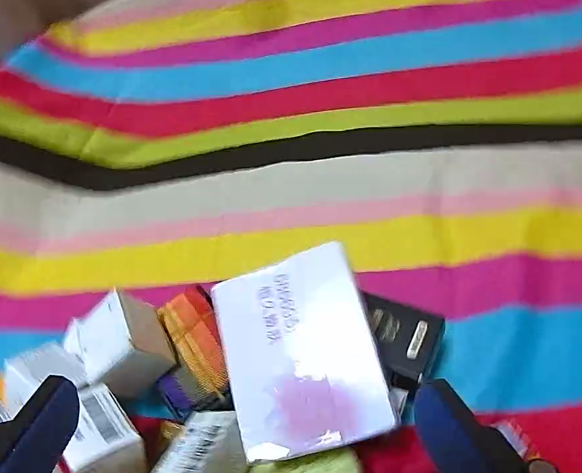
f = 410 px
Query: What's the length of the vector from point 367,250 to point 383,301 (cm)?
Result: 7.8 cm.
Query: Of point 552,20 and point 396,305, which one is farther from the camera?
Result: Point 552,20.
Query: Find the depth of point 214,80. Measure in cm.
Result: 48.1 cm.
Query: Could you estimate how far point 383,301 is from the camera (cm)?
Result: 20.3 cm.
